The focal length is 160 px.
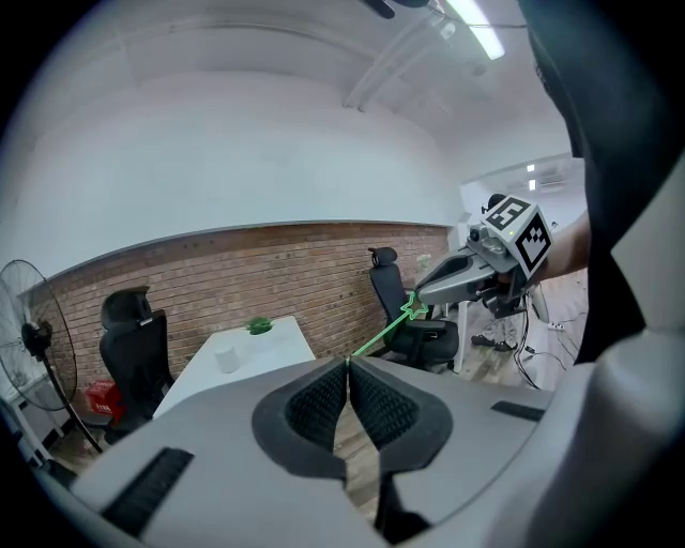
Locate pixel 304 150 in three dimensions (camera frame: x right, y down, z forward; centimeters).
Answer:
(-33.2, -102.6, 110.3)

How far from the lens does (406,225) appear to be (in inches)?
74.86

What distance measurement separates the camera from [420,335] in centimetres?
95.4

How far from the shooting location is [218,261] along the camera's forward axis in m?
0.962

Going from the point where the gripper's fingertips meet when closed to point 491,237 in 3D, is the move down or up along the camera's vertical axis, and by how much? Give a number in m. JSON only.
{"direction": "up", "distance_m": 0.107}

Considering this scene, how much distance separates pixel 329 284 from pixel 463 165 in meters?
2.994

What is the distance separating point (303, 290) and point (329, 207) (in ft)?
2.309

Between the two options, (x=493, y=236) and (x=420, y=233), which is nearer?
(x=493, y=236)

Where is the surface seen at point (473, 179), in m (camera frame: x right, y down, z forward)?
(2.138, -1.615, 2.033)

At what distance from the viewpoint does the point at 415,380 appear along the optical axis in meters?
0.069

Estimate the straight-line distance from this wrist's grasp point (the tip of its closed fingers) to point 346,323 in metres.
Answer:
1.426

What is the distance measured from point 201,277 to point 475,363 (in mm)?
2438

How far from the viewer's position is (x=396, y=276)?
4.727ft

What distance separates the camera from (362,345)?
1.579 m

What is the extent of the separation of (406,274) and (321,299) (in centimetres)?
110.9

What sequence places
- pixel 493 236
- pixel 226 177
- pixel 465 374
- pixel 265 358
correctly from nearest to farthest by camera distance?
1. pixel 493 236
2. pixel 265 358
3. pixel 226 177
4. pixel 465 374

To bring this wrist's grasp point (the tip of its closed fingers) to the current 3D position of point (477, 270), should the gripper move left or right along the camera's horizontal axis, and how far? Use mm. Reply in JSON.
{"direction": "right", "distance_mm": 162}

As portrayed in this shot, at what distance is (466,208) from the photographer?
2404 millimetres

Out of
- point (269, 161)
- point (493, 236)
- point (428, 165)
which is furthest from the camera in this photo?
point (428, 165)

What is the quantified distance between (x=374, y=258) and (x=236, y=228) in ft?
3.558

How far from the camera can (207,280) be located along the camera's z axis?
921mm

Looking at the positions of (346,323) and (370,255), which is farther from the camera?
(370,255)

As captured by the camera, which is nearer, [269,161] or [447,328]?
[269,161]

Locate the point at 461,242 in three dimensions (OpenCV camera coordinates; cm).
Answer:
(194.8, -56.1, 233.4)

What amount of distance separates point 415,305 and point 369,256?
55.71 inches

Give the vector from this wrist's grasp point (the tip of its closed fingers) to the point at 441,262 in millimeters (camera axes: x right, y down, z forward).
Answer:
(142, -74, 120)

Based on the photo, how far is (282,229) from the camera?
46.62 inches
